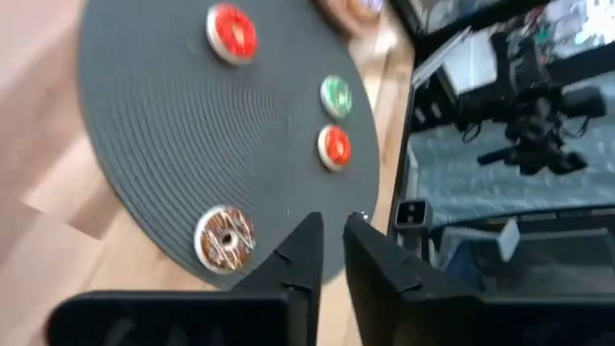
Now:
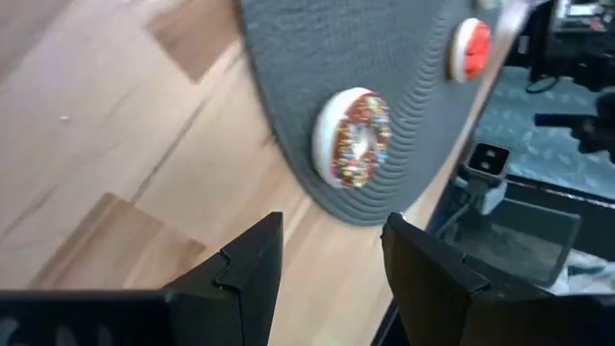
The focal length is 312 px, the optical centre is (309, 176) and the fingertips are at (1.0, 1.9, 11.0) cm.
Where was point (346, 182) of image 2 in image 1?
[221, 268]
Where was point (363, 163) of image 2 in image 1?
[233, 252]
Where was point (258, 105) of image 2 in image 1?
[147, 239]
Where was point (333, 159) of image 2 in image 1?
[205, 256]
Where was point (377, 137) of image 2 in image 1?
[241, 233]
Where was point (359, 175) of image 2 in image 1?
[231, 261]
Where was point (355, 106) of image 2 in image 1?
[210, 220]
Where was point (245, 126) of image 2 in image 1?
[142, 254]
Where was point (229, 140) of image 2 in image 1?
[131, 265]
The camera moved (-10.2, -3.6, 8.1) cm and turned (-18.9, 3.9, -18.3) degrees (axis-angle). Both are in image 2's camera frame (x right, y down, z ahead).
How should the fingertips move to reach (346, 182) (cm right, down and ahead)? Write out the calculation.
Same point in image 1: (221, 268)
Lens distortion: small
Without the rotation = (221, 268) rotated by (18.9, -3.9, 18.3) degrees = (192, 130)
Parallax in x = 192 - 346 = -154 px
Pixels from centre = 192 - 309 = -117 px
Depth = (focal length * move right - pixels from centre * move ahead) / parallax = (312 * (-10.2) - (-117) * 8.1) / (-154) = (-3182.4 - (-947.7)) / (-154) = -2234.7 / (-154) = 14.5 cm
Right of the camera = (x - centre x) * depth / focal length = (346 - 309) * 14.5 / 312 = 1.7 cm
Down from the camera = (y - centre y) * depth / focal length = (182 - 176) * 14.5 / 312 = 0.3 cm
Offset = (right, down, depth) - fingertips = (1.7, 0.3, 14.5) - (1.0, 1.9, 11.0) = (0.7, -1.6, 3.5) cm
Would closing now pinch that exact spot? no
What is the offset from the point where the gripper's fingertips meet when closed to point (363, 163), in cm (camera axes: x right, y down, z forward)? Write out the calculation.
Same point in image 1: (233, 252)
Lens distortion: small
Without the rotation = (233, 252) rotated by (18.9, -3.9, 18.3) degrees = (207, 118)
Parallax in x = 207 - 363 = -156 px
Pixels from centre = 207 - 309 = -102 px
Depth = (focal length * move right - pixels from centre * move ahead) / parallax = (312 * (-10.2) - (-102) * 8.1) / (-156) = (-3182.4 - (-826.2)) / (-156) = -2356.2 / (-156) = 15.1 cm
Right of the camera = (x - centre x) * depth / focal length = (363 - 309) * 15.1 / 312 = 2.6 cm
Down from the camera = (y - centre y) * depth / focal length = (163 - 176) * 15.1 / 312 = -0.6 cm
Offset = (right, down, depth) - fingertips = (2.6, -0.6, 15.1) - (1.0, 1.9, 11.0) = (1.6, -2.5, 4.1) cm
Would closing now pinch that exact spot? no
